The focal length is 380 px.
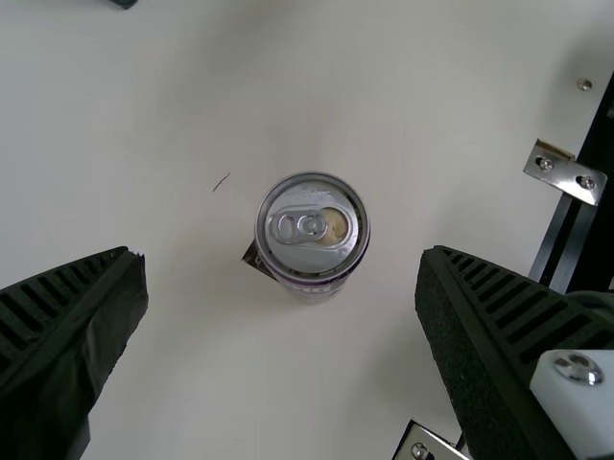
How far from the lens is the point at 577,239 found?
335 millimetres

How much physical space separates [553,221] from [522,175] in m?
0.05

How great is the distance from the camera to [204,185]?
346 mm

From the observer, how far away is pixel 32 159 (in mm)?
354

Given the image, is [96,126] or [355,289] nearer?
[355,289]

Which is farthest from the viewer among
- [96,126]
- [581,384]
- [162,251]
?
[96,126]

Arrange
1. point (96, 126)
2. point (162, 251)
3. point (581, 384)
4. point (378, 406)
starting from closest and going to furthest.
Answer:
1. point (581, 384)
2. point (378, 406)
3. point (162, 251)
4. point (96, 126)

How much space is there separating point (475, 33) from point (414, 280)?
0.876 feet

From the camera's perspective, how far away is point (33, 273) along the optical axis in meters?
0.33

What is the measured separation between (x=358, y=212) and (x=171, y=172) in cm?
23.0

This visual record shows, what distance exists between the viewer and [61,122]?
36.4 cm

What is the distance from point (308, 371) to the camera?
305 mm

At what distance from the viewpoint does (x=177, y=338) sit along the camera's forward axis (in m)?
0.31

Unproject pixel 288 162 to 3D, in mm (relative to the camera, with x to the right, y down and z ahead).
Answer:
(-18, -58, 351)

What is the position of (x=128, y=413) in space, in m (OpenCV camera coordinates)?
(-0.144, 0.153, 0.299)

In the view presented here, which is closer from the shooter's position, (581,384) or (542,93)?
(581,384)

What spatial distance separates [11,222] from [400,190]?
358 mm

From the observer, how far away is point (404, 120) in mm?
360

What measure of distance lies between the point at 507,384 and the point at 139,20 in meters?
0.46

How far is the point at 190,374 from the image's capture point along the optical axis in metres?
0.31

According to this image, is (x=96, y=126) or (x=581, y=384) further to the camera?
(x=96, y=126)

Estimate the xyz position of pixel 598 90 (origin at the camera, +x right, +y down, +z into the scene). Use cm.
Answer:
(28.9, -13.2, 36.7)

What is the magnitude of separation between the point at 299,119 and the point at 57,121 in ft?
0.78
